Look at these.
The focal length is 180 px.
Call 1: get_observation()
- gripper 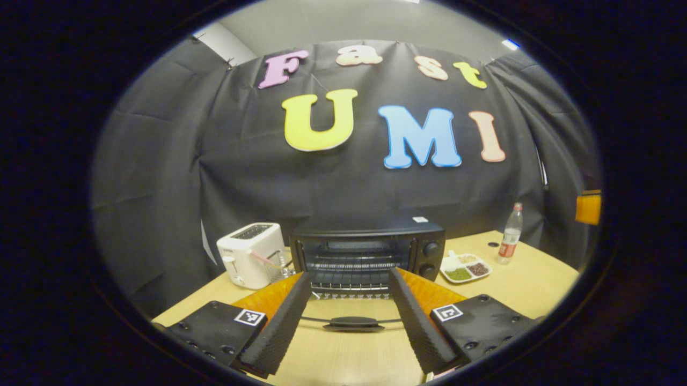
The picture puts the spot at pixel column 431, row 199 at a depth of 66.1 cm.
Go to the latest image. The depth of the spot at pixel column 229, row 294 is 33.3 cm.
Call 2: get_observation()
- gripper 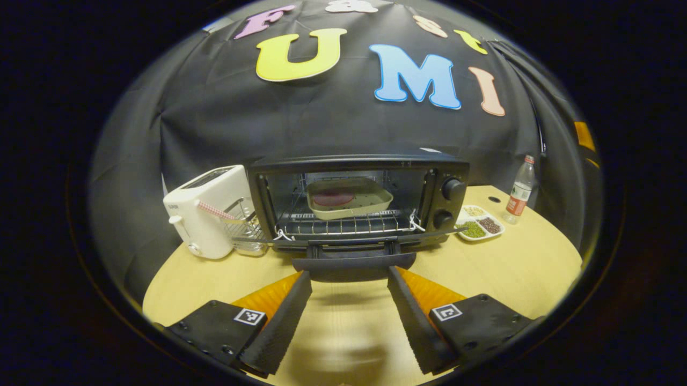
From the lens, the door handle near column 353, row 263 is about 14.5 cm away.
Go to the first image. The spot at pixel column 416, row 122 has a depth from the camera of 64.9 cm.
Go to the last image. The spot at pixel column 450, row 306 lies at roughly 6.1 cm from the camera.
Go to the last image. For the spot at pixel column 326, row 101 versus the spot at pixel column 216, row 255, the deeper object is the spot at pixel column 326, row 101.
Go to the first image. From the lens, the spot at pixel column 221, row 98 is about 70.3 cm away.
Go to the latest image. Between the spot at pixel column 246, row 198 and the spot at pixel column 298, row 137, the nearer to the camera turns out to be the spot at pixel column 246, row 198.
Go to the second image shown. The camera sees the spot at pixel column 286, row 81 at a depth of 43.4 cm.
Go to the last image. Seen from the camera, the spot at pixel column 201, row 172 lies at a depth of 52.7 cm.
